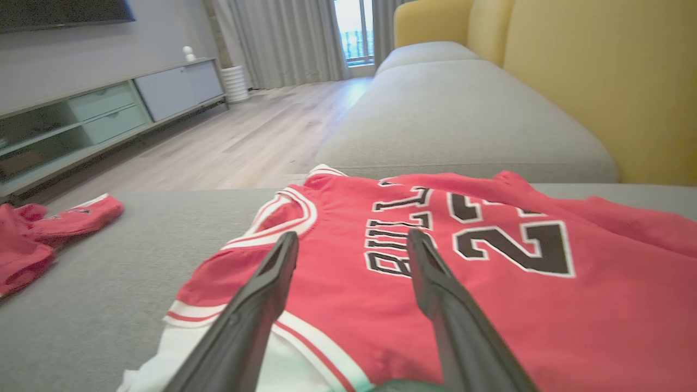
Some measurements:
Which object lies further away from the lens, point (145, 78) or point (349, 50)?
point (349, 50)

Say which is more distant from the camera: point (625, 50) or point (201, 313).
point (625, 50)

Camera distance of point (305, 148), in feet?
5.1

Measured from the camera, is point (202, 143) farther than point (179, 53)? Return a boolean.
false

